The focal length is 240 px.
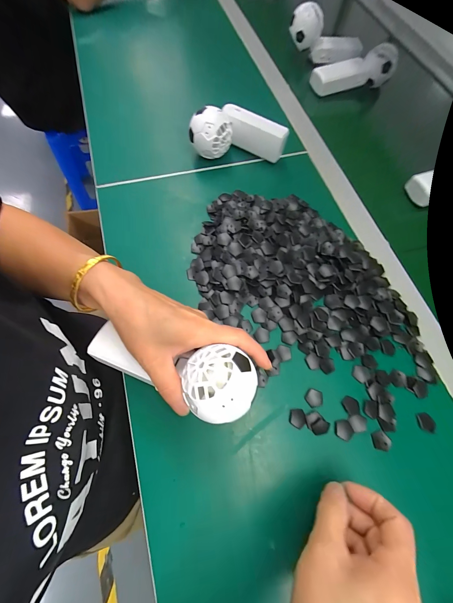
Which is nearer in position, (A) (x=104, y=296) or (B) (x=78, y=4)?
(A) (x=104, y=296)

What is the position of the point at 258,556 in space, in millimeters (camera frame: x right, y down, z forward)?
(28, 227, 210)

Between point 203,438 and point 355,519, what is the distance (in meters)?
0.144

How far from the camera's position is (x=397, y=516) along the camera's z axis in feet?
0.573

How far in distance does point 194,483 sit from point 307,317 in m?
0.213

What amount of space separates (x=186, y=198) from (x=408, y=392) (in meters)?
0.380

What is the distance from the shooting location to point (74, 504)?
16.5cm

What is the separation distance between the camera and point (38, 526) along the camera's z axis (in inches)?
5.45

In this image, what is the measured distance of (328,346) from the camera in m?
0.280

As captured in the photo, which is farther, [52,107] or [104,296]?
[52,107]

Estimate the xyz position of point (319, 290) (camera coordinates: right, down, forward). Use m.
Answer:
(0.120, -0.014, 0.306)

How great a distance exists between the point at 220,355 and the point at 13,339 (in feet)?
0.459

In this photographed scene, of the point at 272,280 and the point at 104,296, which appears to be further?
the point at 272,280

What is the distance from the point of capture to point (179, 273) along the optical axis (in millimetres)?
307

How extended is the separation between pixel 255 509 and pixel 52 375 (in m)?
0.215

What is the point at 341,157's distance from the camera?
2.293 ft

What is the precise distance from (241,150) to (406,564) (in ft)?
1.612

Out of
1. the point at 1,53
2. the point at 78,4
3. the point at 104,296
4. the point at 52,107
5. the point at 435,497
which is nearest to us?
the point at 104,296

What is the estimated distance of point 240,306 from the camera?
29.4 cm

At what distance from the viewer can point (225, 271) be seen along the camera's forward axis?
0.296 metres

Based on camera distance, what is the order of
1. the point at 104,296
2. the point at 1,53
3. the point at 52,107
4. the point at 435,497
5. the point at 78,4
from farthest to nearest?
the point at 52,107
the point at 1,53
the point at 78,4
the point at 435,497
the point at 104,296

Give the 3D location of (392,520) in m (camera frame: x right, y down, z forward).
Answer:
(0.121, 0.160, 0.173)

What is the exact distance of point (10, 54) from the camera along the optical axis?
58.4 cm
